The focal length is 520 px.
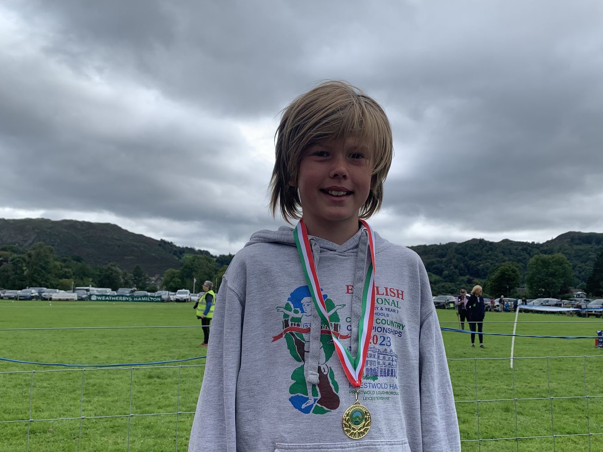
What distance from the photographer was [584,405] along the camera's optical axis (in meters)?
7.29

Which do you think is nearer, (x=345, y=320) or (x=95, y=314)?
(x=345, y=320)

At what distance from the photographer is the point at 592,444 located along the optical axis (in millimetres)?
5281

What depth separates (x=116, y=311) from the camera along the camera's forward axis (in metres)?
32.9

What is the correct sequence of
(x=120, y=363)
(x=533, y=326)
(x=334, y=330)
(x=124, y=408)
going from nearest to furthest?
(x=334, y=330), (x=124, y=408), (x=120, y=363), (x=533, y=326)

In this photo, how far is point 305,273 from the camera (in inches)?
55.5

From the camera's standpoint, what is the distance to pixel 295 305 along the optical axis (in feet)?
4.51

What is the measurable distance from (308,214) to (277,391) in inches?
19.6

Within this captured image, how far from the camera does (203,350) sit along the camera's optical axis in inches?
487

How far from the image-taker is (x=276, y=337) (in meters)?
1.35

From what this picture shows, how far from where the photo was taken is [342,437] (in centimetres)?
126

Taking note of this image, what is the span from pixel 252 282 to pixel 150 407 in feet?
20.8

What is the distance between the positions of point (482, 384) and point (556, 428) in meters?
2.64

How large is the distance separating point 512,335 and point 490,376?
5629 mm

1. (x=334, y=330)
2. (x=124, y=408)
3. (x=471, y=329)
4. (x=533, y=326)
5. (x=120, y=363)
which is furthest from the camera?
(x=533, y=326)

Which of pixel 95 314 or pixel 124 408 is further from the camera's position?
pixel 95 314

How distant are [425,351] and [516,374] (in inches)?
368

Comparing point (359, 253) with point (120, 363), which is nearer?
point (359, 253)

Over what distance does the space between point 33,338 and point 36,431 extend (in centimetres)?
1074

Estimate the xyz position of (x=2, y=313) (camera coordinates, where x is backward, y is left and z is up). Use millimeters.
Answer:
(-26714, 15209, -4442)

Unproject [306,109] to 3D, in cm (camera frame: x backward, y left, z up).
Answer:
(-144, -1, 32)

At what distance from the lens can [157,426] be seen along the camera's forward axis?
5.95m

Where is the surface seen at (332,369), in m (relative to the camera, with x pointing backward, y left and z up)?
(-1.32, -0.08, -0.37)
